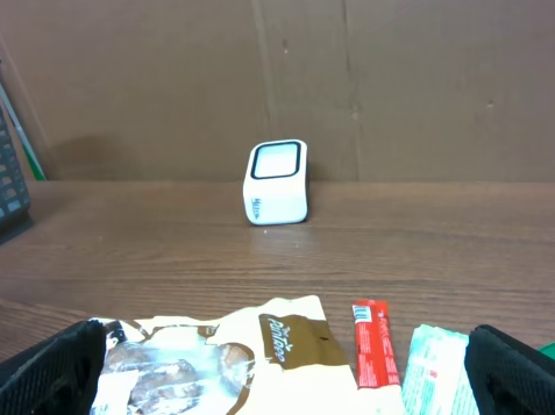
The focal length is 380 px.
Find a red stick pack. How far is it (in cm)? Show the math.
Pixel: (377, 367)
Opposite edges: (357, 345), (391, 341)
Apparent span = sqrt((391 - 357)^2 + (345 - 341)^2) = 34 px
Real span: about 2.6 cm
Distance = focal length * real span / apparent span = 380 * 2.6 / 34 = 29.1 cm
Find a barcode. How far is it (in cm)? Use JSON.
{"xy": [362, 310], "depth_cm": 34.9}
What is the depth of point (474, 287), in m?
0.36
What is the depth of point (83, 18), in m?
0.71
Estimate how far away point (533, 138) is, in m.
0.52
